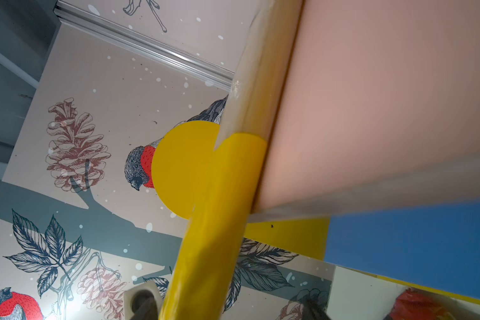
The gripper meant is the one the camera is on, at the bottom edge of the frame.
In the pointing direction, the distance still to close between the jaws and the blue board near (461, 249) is 122 mm.
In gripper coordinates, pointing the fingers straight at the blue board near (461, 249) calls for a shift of 257 mm right and 75 mm down.
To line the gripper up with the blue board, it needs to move 257 mm right.
